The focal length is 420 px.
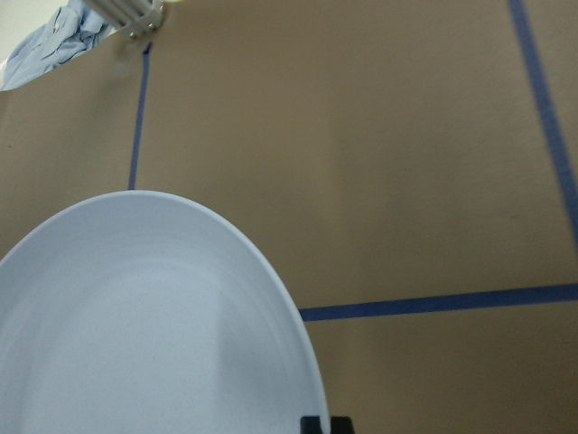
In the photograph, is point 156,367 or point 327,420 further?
point 156,367

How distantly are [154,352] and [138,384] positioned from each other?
0.017 meters

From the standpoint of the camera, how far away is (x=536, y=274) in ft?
0.853

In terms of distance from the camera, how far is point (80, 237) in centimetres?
20.6

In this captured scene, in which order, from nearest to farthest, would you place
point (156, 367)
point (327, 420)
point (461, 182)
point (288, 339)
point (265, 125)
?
point (327, 420) < point (288, 339) < point (156, 367) < point (461, 182) < point (265, 125)

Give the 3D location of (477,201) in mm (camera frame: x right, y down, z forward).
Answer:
(129, -10, 289)

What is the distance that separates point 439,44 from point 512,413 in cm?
27.2

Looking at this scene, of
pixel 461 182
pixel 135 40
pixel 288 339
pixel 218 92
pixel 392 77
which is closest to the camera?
pixel 288 339

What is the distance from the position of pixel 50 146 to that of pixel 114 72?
13.6cm

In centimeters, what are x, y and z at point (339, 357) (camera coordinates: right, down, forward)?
(3.5, 10.2, 29.9)

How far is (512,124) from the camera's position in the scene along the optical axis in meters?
0.294

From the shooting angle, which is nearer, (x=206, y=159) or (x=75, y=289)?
(x=75, y=289)

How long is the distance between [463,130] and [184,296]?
233mm

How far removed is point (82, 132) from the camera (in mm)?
541

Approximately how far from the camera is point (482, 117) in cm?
30.5

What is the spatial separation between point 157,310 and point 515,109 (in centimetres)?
27.1

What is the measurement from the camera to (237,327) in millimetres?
184

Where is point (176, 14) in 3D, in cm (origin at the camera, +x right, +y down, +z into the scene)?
(-14.2, -25.2, 52.1)

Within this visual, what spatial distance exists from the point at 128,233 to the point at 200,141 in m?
0.247

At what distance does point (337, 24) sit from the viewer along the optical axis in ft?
1.294

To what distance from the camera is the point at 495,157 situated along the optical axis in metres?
0.292

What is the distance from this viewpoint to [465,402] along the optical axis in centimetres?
25.6

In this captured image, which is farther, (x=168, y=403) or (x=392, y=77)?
(x=392, y=77)
